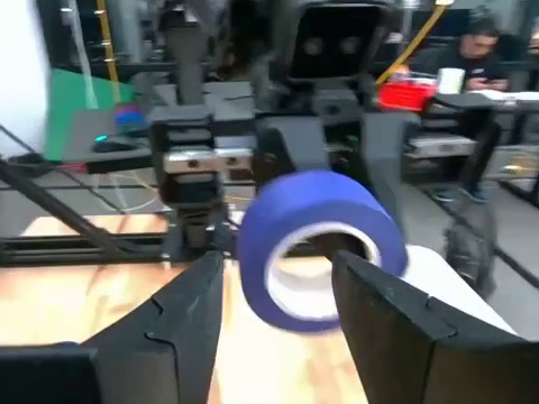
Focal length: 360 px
To aim directly at the blue tape roll at (312, 203), the end effector must shift, in its own camera frame, up.
Relative to my fingers, the blue tape roll at (312, 203) is on my right.
The gripper's remaining advance to be level with the blue tape roll at (312, 203) is 0.018 m.
